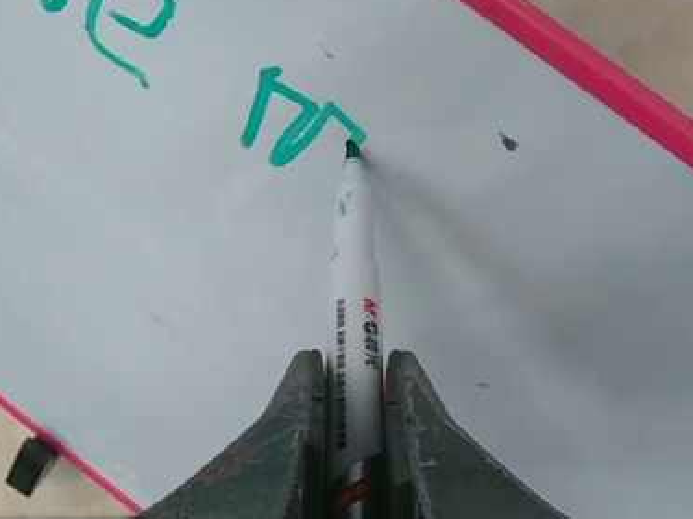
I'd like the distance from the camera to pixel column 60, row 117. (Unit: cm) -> 22.6
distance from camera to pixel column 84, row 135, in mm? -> 226
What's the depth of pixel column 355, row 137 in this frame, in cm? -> 17.8
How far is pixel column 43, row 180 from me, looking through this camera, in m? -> 0.247
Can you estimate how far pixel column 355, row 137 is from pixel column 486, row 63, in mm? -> 37
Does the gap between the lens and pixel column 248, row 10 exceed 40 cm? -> nope
